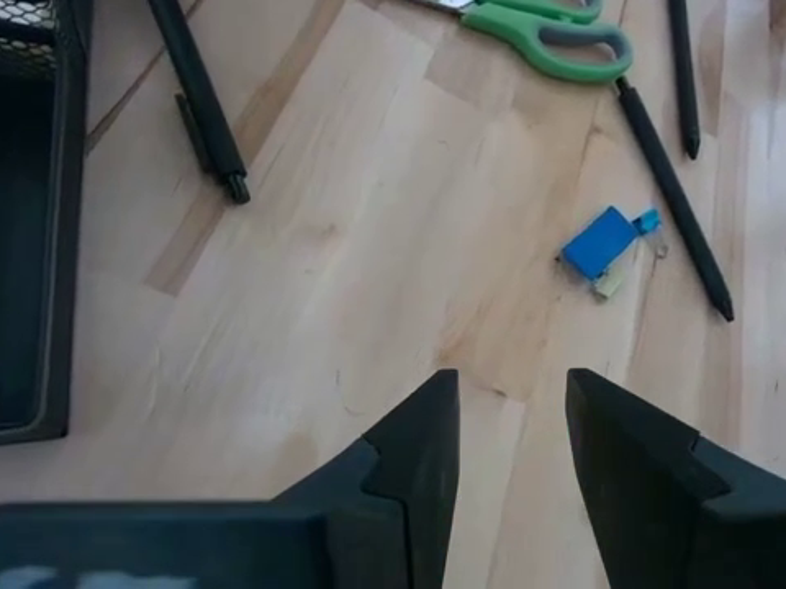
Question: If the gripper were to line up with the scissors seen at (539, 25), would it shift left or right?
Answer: right

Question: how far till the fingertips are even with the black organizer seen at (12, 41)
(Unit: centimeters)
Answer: 6.0 centimeters

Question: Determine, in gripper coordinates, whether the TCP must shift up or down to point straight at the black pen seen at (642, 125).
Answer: up

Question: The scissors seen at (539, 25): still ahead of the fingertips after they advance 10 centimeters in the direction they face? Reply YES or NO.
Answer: YES

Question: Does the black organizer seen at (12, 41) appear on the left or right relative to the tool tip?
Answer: left

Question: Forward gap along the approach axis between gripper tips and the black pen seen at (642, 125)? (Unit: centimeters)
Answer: 20.9 centimeters

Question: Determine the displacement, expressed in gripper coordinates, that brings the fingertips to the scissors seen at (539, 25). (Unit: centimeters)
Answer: 2.6 centimeters to the right / 9.5 centimeters up / 20.6 centimeters forward

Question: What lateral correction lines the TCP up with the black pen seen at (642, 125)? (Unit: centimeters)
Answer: 8.6 centimeters to the right

